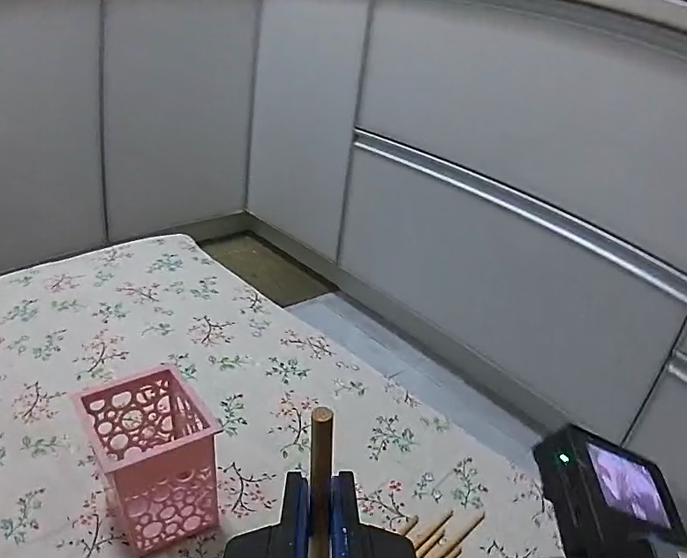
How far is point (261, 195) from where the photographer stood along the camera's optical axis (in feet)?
4.64

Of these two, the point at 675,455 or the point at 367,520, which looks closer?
the point at 367,520

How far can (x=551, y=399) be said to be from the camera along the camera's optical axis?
2.924 ft

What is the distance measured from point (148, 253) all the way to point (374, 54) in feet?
1.99

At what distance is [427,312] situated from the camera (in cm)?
107.7

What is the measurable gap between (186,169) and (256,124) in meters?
0.21

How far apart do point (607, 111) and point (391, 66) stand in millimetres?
434

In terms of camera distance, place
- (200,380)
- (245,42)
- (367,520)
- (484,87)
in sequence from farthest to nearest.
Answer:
(245,42) > (484,87) > (200,380) > (367,520)

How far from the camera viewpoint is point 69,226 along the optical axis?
3.738 ft

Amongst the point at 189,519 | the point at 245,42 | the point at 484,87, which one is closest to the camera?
the point at 189,519

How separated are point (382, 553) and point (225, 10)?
131.4 cm

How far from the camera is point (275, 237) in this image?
143.9 cm

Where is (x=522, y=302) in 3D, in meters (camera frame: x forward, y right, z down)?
(0.901, 0.307, 0.035)

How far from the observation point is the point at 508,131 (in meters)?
0.84

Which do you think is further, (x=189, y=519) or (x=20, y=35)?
(x=20, y=35)

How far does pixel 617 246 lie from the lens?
74.4 cm

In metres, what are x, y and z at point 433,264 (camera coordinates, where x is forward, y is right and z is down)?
(1.034, 0.171, -0.030)

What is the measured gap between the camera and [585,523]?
0.21 m

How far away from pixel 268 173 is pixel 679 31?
102.1 cm

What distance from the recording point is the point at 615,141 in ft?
2.31

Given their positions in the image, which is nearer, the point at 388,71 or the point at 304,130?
the point at 388,71

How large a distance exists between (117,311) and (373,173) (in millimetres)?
656

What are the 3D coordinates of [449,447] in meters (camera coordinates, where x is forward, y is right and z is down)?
(0.450, 0.093, 0.144)
